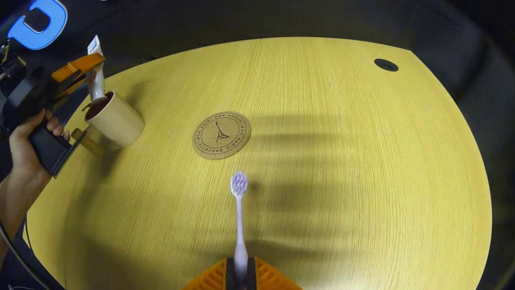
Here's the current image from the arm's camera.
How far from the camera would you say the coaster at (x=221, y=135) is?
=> It's about 301 millimeters away.
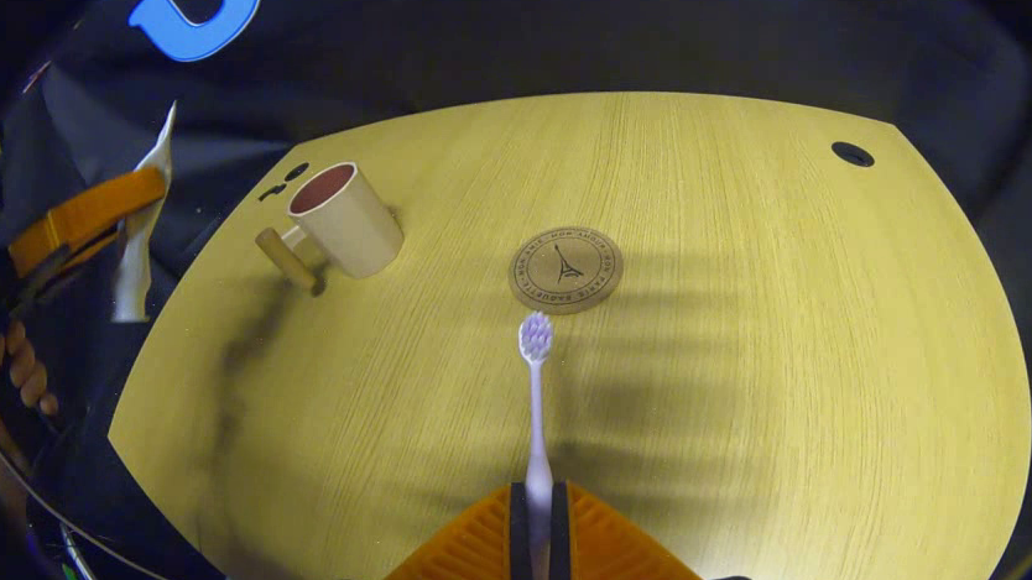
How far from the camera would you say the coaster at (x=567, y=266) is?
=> It's about 320 millimeters away.
